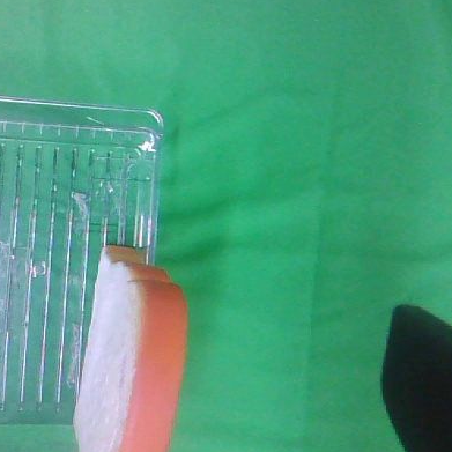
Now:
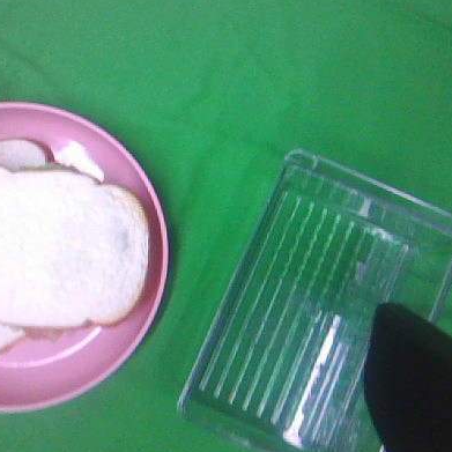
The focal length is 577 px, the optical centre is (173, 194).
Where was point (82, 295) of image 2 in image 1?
out of view
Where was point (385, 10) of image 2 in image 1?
out of view
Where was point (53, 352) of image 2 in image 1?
out of view
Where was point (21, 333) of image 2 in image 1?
out of view
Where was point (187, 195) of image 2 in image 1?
out of view
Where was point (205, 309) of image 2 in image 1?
out of view
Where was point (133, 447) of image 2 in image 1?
out of view
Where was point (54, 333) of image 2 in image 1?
out of view
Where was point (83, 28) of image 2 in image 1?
out of view
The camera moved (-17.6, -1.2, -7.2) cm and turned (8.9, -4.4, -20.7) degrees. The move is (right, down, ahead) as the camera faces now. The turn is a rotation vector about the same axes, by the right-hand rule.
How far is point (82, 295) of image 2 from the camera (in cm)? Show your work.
In image 1: out of view, so can't triangulate
Depth by eye: about 36.0 cm
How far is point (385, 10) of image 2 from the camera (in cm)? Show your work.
In image 1: out of view, so can't triangulate
Depth by eye: about 44.5 cm
